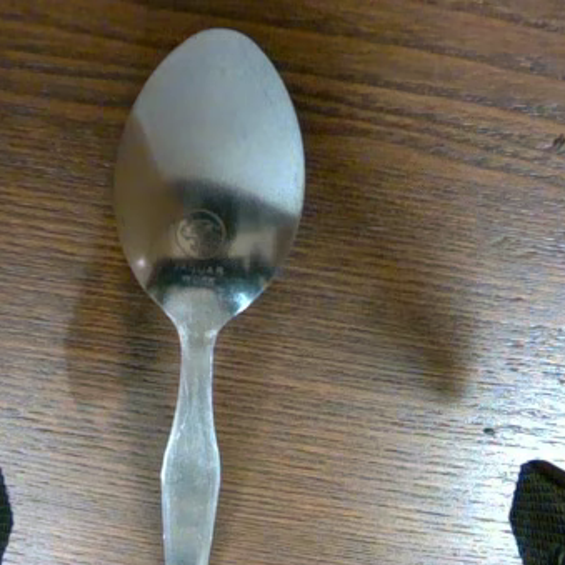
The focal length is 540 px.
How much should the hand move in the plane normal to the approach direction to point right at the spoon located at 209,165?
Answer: left: 0.7 cm, then up: 5.5 cm
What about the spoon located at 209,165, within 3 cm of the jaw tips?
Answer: no
